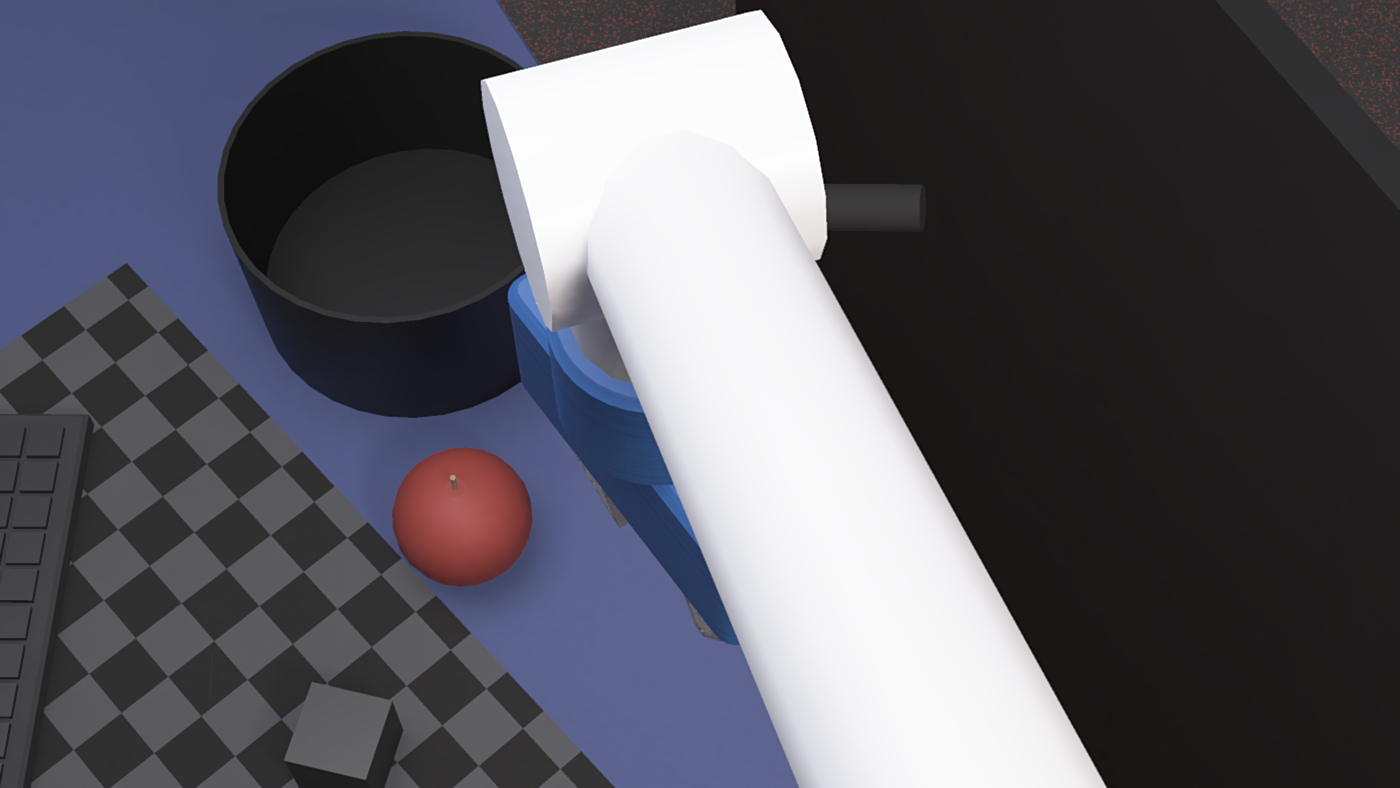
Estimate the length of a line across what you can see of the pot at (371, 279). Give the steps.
Actual size ≈ 18.8 cm
Endpoints: (370, 35), (372, 413)
Size in pixels = √((372 − 370)² + (413 − 35)²) = 378 px
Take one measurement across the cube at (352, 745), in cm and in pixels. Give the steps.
Actual size ≈ 4.6 cm
Endpoints: (294, 732), (394, 755)
Size in pixels = √((394 − 294)² + (755 − 732)²) = 103 px
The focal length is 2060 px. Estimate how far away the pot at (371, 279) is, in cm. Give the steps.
Depth = focal length × actual size ÷ size in pixels = 2060 × 18.8 ÷ 378 = 102.5 cm
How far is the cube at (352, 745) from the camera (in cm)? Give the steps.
Depth = focal length × actual size ÷ size in pixels = 2060 × 4.6 ÷ 103 = 92.0 cm
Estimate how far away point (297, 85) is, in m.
1.021
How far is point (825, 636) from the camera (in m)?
0.388
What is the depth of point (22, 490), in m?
0.985
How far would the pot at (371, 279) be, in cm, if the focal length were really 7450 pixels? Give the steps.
Depth = focal length × actual size ÷ size in pixels = 7450 × 18.8 ÷ 378 = 370.5 cm
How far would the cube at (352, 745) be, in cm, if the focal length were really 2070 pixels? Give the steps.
Depth = focal length × actual size ÷ size in pixels = 2070 × 4.6 ÷ 103 = 92.4 cm
